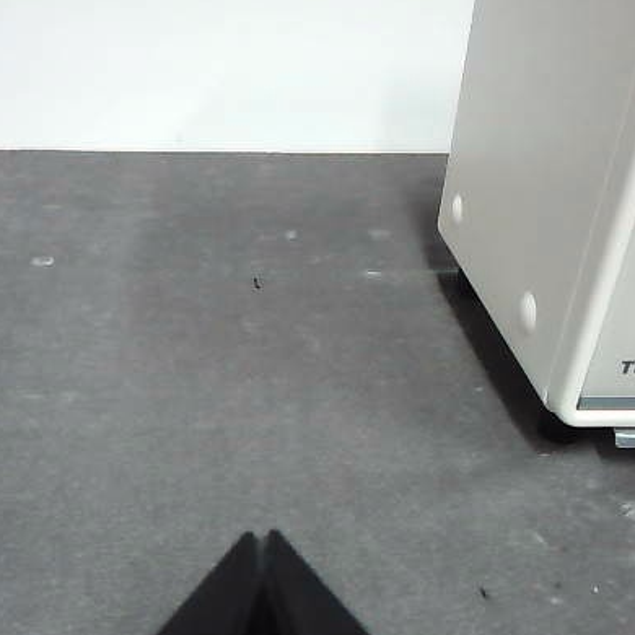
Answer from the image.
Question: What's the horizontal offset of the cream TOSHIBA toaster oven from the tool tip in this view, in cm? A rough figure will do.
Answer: right 12 cm

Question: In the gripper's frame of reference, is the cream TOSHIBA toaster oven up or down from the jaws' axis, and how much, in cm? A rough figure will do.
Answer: up 3 cm

